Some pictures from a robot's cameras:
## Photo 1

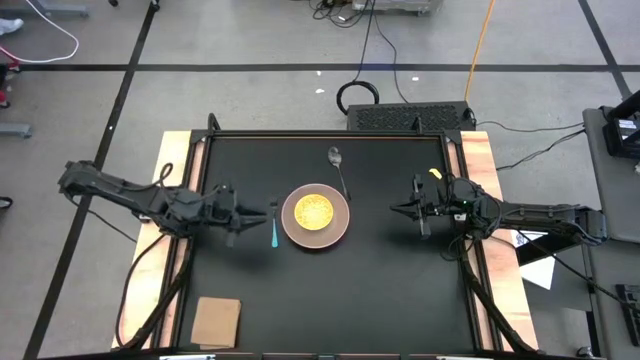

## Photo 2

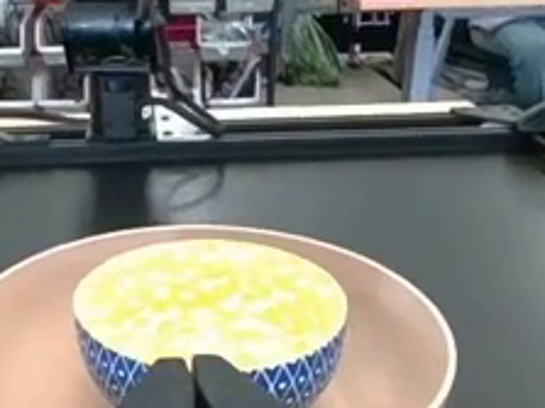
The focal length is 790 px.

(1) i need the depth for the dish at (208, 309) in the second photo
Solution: It's about 340 mm away.
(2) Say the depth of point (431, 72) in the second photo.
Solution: Roughly 2477 mm from the viewpoint.
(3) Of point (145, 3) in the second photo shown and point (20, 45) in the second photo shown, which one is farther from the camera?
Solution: I think point (20, 45) in the second photo shown.
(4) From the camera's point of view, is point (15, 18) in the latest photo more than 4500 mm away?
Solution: no
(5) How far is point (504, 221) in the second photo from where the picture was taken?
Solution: It's about 614 mm away.
